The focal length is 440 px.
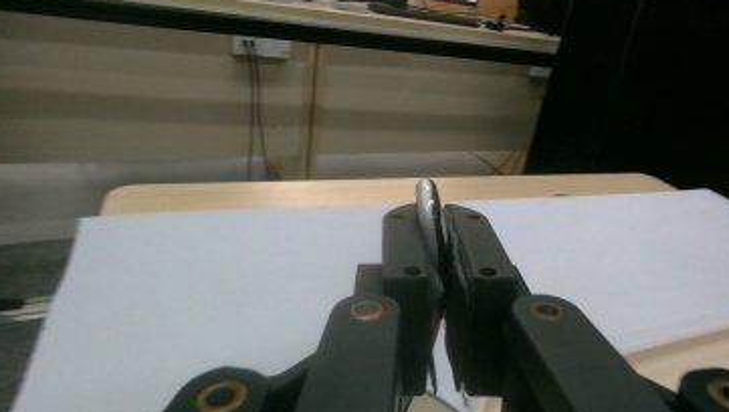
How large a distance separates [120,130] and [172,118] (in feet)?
0.461

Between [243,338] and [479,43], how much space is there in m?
1.082

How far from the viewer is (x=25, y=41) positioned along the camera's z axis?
3.620 ft

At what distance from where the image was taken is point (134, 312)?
0.285m

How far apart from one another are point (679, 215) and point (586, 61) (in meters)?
0.925

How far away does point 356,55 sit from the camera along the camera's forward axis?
4.653ft

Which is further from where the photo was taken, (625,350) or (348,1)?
(348,1)

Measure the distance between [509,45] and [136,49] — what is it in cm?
99.5

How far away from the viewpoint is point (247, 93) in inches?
52.31

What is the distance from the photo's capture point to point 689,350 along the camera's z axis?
30.6 cm

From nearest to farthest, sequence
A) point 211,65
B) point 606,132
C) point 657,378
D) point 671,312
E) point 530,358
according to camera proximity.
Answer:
point 530,358 < point 657,378 < point 671,312 < point 211,65 < point 606,132

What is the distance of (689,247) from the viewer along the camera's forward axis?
1.487ft

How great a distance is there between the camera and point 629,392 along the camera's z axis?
0.052m

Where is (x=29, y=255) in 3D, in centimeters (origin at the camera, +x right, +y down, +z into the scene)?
(-92.1, 13.7, 125.2)

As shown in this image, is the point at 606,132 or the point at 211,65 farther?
the point at 606,132

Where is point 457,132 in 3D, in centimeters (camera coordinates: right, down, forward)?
(36.0, -28.4, 167.8)

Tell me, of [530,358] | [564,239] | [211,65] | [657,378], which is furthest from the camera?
[211,65]

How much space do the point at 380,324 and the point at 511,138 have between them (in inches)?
72.29

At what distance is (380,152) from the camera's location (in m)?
1.621

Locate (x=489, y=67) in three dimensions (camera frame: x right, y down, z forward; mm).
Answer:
(459, -506, 1586)

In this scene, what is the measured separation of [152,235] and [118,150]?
108.7 centimetres

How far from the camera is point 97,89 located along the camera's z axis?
1.199 metres

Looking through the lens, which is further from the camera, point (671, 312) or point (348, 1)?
point (348, 1)
